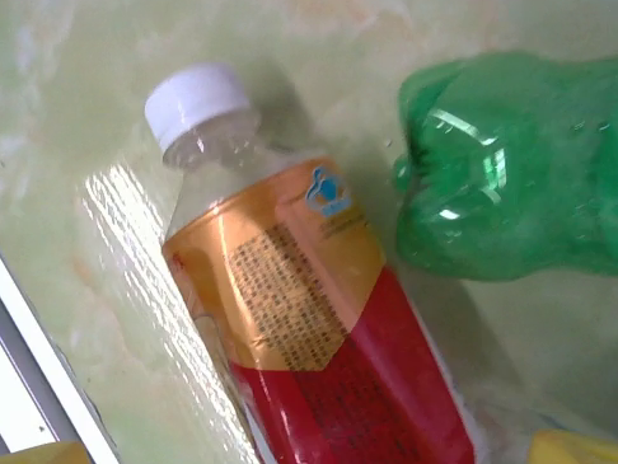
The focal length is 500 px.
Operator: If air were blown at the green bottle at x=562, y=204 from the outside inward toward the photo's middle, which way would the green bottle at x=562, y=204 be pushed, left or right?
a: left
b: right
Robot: a
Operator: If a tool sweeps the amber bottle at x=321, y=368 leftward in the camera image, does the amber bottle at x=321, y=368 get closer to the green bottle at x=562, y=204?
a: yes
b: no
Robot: b
